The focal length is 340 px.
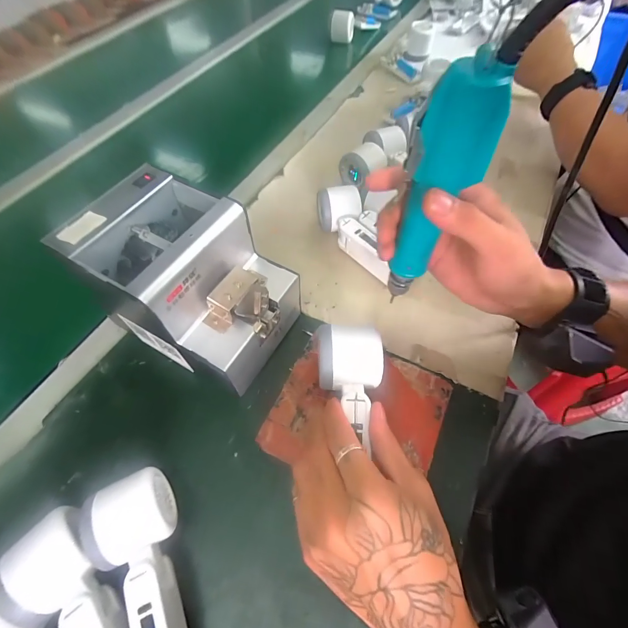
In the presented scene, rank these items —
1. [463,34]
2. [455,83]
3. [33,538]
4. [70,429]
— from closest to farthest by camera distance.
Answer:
1. [455,83]
2. [33,538]
3. [70,429]
4. [463,34]

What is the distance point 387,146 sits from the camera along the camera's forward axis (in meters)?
0.522

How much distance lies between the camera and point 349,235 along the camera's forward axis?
42.2cm

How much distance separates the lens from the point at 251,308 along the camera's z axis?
31.3 cm

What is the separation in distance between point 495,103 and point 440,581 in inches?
10.51

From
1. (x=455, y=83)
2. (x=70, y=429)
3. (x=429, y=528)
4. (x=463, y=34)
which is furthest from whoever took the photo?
(x=463, y=34)

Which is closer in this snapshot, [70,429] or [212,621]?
[212,621]

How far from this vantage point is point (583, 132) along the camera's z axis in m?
0.472

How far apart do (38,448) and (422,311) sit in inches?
16.68

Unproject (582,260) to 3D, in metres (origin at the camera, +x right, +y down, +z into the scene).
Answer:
(0.477, -0.096, 0.597)

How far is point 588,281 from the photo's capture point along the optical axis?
0.275 metres

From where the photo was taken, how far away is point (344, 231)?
0.423 metres

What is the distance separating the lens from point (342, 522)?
7.65 inches

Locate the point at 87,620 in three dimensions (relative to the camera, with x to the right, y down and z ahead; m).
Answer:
(-0.157, 0.213, 0.233)

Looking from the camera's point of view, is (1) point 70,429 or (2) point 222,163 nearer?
(1) point 70,429

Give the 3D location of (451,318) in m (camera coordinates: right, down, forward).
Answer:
(0.164, 0.006, 0.399)

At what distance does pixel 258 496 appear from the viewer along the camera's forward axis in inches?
12.09

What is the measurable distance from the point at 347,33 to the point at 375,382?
2.914ft

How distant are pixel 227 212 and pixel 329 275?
6.90 inches

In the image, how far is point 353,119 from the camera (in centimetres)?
62.6

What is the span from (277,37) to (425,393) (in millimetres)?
1318

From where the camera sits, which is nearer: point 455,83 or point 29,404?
point 455,83

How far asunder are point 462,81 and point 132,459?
38.5cm
